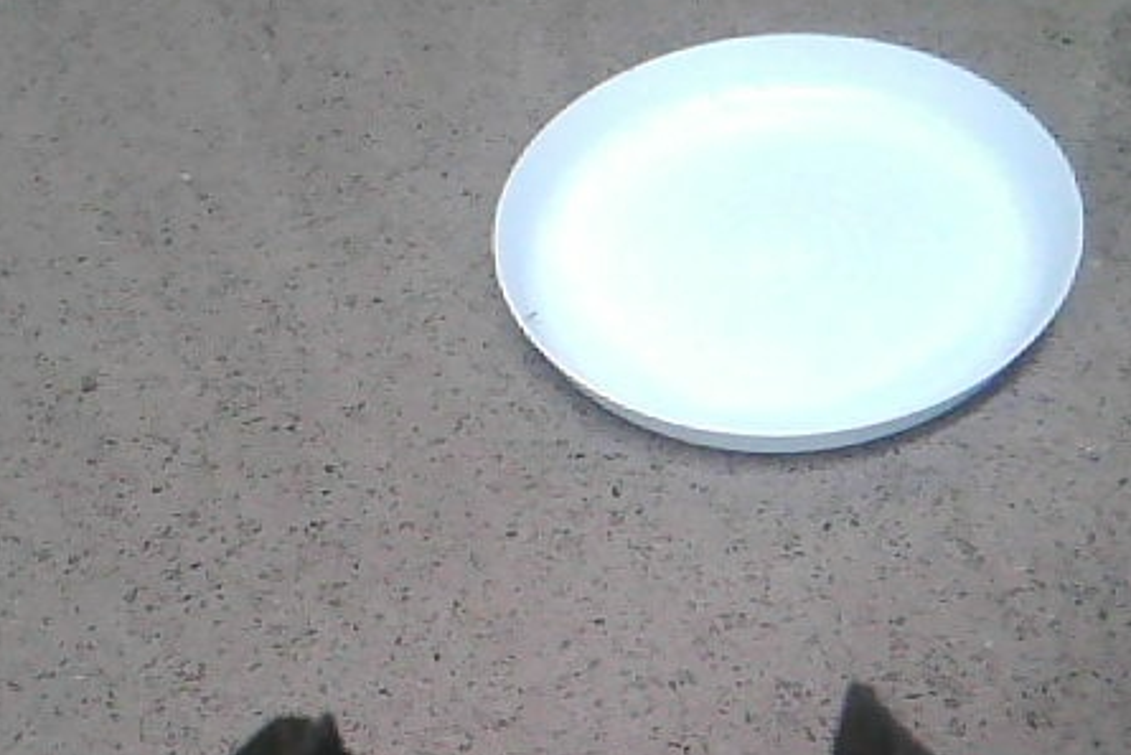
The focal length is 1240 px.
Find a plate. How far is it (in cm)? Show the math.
Pixel: (781, 242)
Edges: (494, 244), (1081, 244)
Apparent size = 1081 - 494 = 587 px
Physical size ≈ 18.1 cm
Distance = focal length * physical size / apparent size = 1240 * 18.1 / 587 = 38.2 cm
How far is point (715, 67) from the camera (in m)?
0.448
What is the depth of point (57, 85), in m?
0.514
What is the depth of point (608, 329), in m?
0.393
